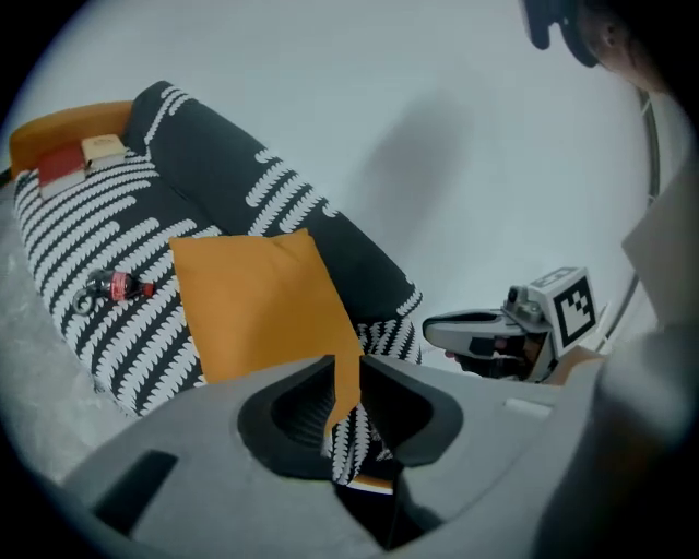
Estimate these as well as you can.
The camera sees the pillow at (257, 306) at a depth of eleven inches.
Compared with the spot at pixel (381, 203), the spot at pixel (412, 307) is farther from the lens by six inches.
The camera sees the spot at pixel (459, 162) at a depth of fifteen inches.
The scene depth at the spot at pixel (500, 263) is twenty-two inches.
Of the spot at pixel (376, 334) and the spot at pixel (274, 300), the shallower in depth is the spot at pixel (274, 300).
From the viewpoint of this photo, the spot at pixel (368, 286) is twenty-four inches away.
